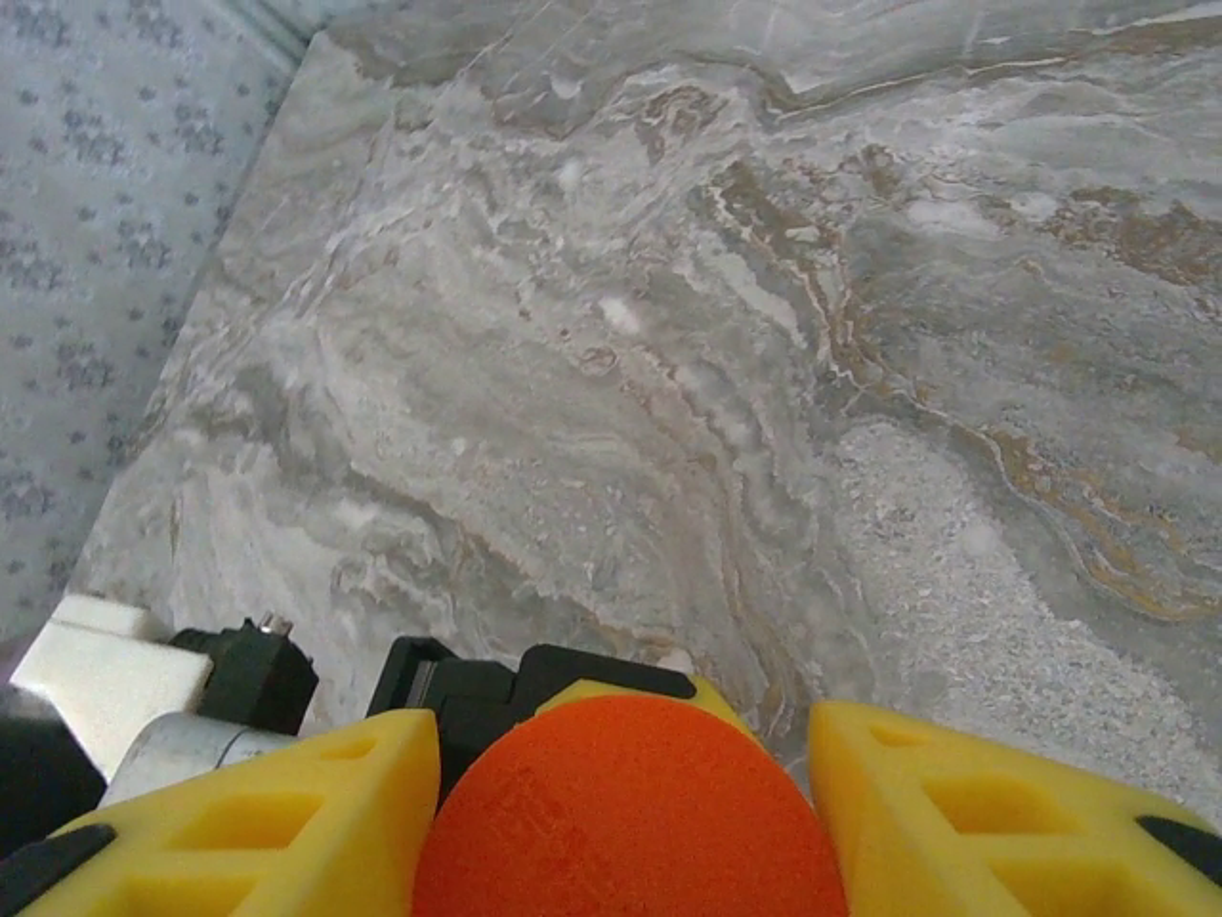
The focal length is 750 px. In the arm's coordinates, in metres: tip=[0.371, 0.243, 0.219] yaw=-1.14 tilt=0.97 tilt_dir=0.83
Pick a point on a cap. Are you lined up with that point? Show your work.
Cap: pixel (631, 820)
Spot straight below the gripper: (622, 741)
Gap right in the image ≈ 0.005 m
Gap up in the image ≈ -0.008 m
Image right, in the arm's axes = (cos(yaw), sin(yaw)) = (cos(-1.14), sin(-1.14)) = (0.418, -0.909)
Image up, in the arm's axes = (-sin(yaw), cos(yaw)) = (0.909, 0.418)
Move = gap right × image right + gap up × image up = 0.005 × (0.418, -0.909) + (-0.008) × (0.909, 0.418) = (-0.005, -0.008) m
Goal = tip + move = (0.371, 0.243) + (-0.005, -0.008) = (0.366, 0.235) m
Distance to move = √((-0.005)² + (-0.008)²) = 0.009 m
Lined up (within 0.02 m)? 0.009 < 0.02, so yes
